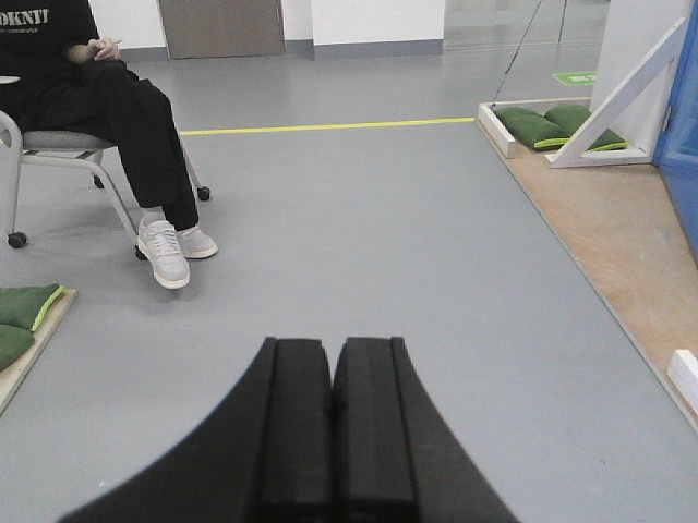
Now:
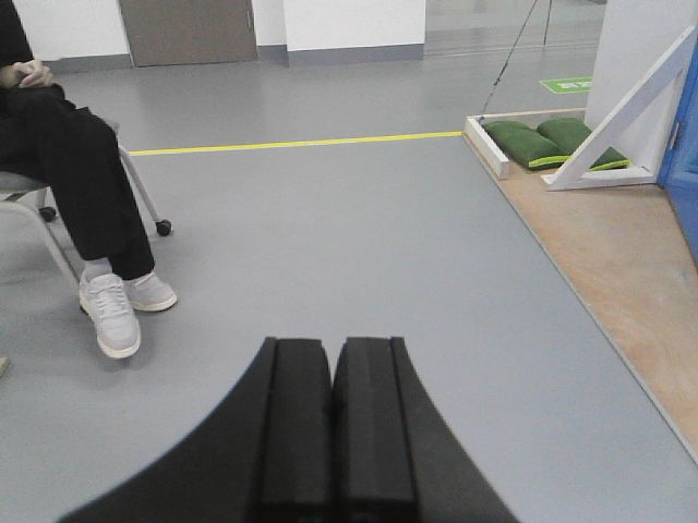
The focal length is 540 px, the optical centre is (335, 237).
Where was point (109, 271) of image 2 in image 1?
[163, 218]
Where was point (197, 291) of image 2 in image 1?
[235, 244]
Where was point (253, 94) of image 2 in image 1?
[281, 84]
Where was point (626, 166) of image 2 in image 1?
[625, 147]
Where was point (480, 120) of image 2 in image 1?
[492, 106]
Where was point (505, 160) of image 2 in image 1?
[512, 141]
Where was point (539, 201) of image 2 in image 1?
[541, 176]
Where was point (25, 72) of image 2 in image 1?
[99, 47]
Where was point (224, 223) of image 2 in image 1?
[256, 192]
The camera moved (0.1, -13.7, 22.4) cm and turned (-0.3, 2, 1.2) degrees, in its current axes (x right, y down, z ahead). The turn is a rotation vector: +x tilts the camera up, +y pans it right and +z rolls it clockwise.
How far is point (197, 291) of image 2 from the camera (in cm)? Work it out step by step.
Same point in image 1: (235, 244)
Lens distortion: small
Corrected for the turn = (235, 244) rotated by (0.3, -2, -1.2) degrees = (216, 244)
Shift in y = 244 - 291 = -47 px
Pixels from centre = 244 - 237 = 7 px
Depth = (focal length * move down - pixels from centre * move ahead) / shift = (540 * (-13.7) - 7 * 22.4) / (-47) = (-7398 - 156.8) / (-47) = -7554.8 / (-47) = 160.7 cm
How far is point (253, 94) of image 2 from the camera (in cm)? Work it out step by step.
Same point in image 1: (281, 84)
Lens distortion: small
Corrected for the turn = (281, 84) rotated by (0.3, -2, -1.2) degrees = (259, 82)
Shift in y = 82 - 94 = -12 px
Pixels from centre = 82 - 237 = -155 px
Depth = (focal length * move down - pixels from centre * move ahead) / shift = (540 * (-13.7) - (-155) * 22.4) / (-12) = (-7398 - (-3472)) / (-12) = -3926 / (-12) = 327.2 cm
